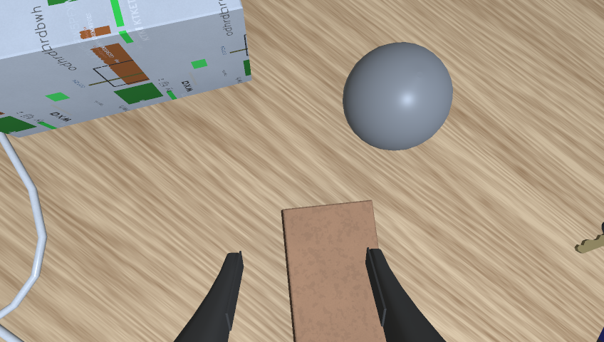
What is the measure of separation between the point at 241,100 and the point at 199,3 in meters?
0.09

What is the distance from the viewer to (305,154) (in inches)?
9.40

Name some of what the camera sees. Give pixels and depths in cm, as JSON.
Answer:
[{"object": "box", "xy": [331, 272], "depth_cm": 19.3}, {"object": "ball", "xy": [397, 96], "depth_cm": 18.0}]

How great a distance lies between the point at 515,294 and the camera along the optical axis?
23.9 cm

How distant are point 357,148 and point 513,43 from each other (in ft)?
0.57

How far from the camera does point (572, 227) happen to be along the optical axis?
25.3 centimetres

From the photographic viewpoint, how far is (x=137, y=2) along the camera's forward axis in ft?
0.50

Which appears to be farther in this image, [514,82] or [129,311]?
[514,82]

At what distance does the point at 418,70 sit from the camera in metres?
0.18

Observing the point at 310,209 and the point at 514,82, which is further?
the point at 514,82

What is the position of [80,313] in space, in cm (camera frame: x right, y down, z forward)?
(-14.7, 9.5, 20.6)

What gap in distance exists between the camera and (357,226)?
7.84 inches

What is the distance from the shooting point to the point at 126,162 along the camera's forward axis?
0.735 ft

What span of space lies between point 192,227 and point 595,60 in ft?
1.23

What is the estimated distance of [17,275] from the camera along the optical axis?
206 mm

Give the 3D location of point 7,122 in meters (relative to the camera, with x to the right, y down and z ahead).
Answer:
(-0.185, -0.031, 0.195)

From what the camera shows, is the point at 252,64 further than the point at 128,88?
Yes

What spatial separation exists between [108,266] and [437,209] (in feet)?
0.80
